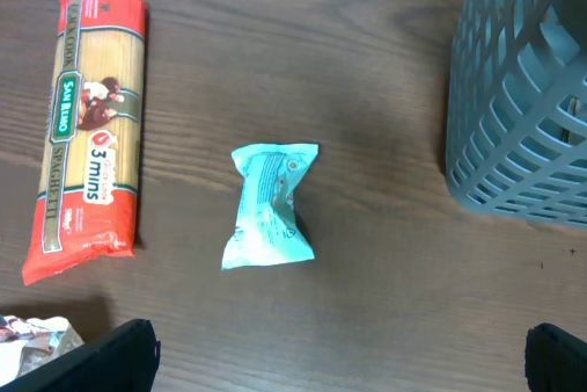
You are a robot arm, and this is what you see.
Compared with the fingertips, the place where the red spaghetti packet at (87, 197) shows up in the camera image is higher.
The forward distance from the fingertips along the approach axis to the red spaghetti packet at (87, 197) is 9.1 inches.
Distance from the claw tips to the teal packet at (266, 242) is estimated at 9.4 inches.
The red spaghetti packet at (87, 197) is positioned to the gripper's left.
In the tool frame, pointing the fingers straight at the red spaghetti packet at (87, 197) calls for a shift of 8.9 inches to the left and 2.5 inches down.
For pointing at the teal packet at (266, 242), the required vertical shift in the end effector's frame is down.
